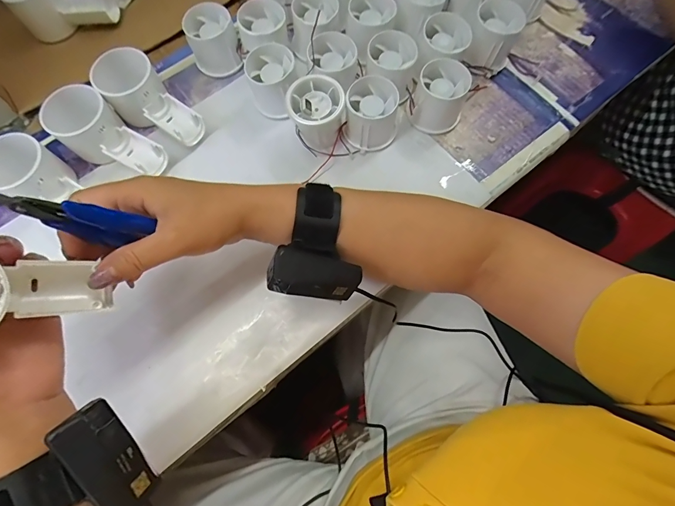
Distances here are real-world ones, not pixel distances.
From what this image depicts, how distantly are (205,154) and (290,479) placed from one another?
1.390ft

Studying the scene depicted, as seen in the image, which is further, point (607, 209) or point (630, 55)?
point (607, 209)

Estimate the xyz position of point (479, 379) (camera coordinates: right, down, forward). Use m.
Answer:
(0.173, 0.155, 0.441)

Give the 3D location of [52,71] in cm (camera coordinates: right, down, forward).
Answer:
(-33.8, -21.5, 42.8)

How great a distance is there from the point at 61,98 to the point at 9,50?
16.1 centimetres

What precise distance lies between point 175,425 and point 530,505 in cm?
26.8

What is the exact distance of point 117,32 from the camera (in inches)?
17.46

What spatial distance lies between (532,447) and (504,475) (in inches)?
0.95

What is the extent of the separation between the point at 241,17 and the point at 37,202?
0.976 ft

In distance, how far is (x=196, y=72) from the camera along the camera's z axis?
0.421 m

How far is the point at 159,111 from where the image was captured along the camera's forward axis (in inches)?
15.33

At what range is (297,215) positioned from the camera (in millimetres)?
277

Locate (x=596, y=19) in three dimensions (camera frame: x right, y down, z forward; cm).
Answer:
(32.2, -29.1, 45.0)

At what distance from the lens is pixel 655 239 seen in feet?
2.431

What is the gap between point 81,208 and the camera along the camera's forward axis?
0.216 meters

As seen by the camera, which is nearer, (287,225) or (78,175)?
(287,225)

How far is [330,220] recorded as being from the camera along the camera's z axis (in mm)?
279

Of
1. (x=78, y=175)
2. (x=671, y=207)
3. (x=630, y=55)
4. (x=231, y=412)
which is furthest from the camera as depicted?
(x=671, y=207)

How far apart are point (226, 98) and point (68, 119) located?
165 millimetres

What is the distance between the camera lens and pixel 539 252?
28.5 cm

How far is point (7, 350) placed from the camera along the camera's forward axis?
22.3cm

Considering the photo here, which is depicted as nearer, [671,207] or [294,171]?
[294,171]

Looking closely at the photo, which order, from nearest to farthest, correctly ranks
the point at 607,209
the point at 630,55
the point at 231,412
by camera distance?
the point at 231,412 < the point at 630,55 < the point at 607,209
